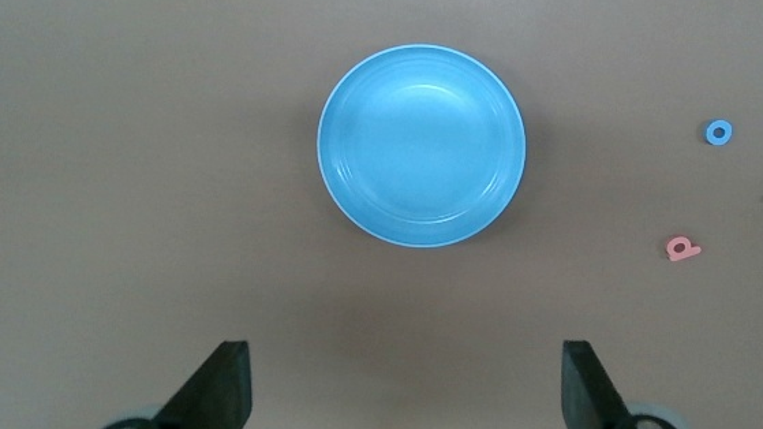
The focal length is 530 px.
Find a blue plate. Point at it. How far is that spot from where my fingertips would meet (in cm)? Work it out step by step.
Where the fingertips would meet: at (407, 352), depth ≈ 16.4 cm
Blue plate: at (419, 129), depth ≈ 51.8 cm
Ahead = object depth − fingertip depth = 51.8 − 16.4 = 35.4 cm
Right of the fingertips ≈ -1.0 cm
Down from the fingertips ≈ -8.5 cm
Total distance = √(ahead² + right² + down²) = √(35.4² + (-1.0)² + (-8.5)²) = 36.4 cm
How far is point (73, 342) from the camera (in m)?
0.590
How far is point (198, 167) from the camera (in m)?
0.540
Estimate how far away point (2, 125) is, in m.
0.535
